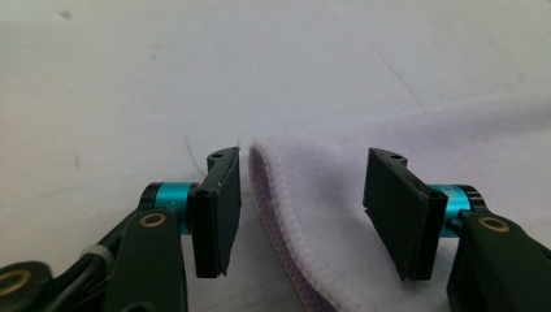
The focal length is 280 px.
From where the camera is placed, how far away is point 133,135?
12.3 centimetres

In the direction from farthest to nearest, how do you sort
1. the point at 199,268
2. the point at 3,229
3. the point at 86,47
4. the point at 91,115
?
1. the point at 86,47
2. the point at 91,115
3. the point at 3,229
4. the point at 199,268

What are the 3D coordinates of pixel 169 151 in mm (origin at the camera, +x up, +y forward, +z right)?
(2, 123, -46)

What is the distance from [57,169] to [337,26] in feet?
0.641

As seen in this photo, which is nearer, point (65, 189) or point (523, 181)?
point (65, 189)

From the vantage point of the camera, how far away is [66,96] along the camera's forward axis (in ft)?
0.418

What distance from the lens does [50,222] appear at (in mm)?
97

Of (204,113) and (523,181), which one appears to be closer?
(204,113)

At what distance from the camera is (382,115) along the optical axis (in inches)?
6.51

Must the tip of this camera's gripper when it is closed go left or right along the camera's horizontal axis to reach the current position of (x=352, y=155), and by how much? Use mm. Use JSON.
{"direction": "right", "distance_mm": 26}

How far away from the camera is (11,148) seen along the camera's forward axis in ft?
0.357

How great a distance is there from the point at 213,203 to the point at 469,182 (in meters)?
0.139

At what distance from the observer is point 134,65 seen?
14.7 centimetres

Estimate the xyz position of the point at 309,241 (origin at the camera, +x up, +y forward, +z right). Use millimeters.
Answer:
(-28, 93, 11)

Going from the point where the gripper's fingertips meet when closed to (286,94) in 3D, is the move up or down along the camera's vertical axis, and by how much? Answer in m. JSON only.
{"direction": "up", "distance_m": 0.042}

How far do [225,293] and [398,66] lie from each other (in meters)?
0.182

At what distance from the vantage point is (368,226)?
100 millimetres

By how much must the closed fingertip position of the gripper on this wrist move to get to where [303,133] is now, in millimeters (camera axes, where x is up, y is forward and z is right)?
(19, 30, 4)

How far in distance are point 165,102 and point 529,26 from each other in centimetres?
37.0

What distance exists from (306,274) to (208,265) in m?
0.027

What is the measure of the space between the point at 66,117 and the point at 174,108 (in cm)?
4.5

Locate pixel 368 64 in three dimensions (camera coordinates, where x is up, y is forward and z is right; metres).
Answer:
(0.062, 0.191, 0.063)

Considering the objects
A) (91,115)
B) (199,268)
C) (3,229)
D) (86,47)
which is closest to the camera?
(199,268)

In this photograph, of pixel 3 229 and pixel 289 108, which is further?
pixel 289 108

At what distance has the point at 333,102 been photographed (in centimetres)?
16.3

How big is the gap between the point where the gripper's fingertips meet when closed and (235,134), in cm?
4.0

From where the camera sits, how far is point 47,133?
4.55 inches
